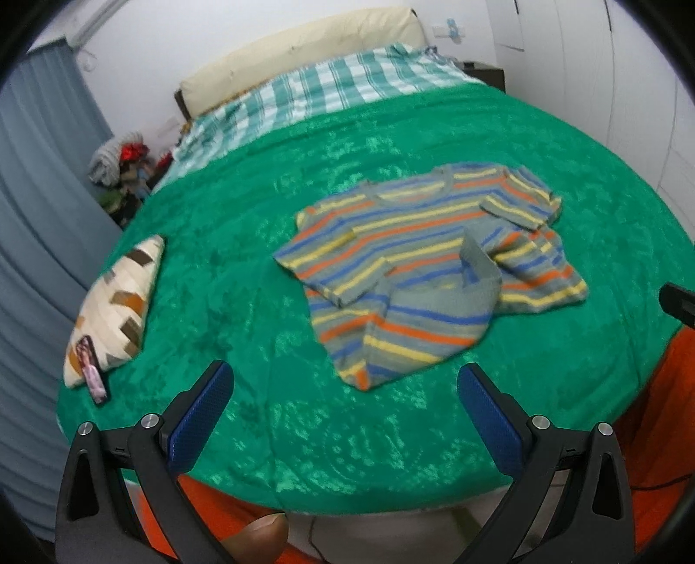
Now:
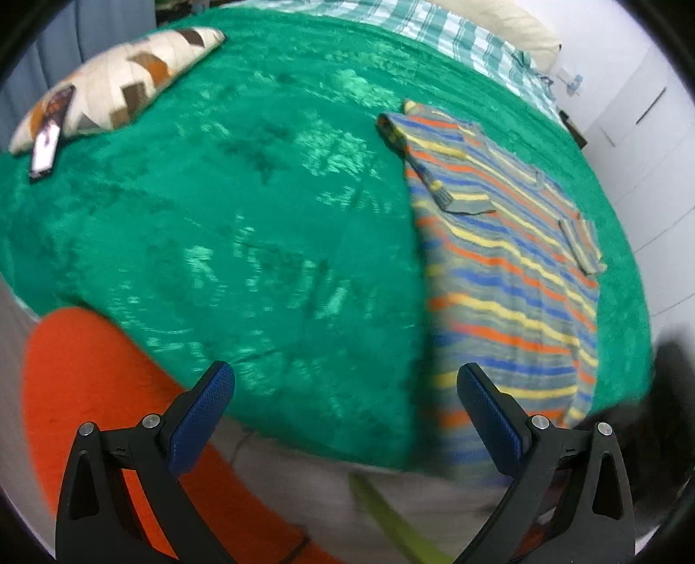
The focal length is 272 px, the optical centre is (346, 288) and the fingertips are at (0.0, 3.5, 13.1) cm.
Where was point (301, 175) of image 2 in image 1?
[242, 349]
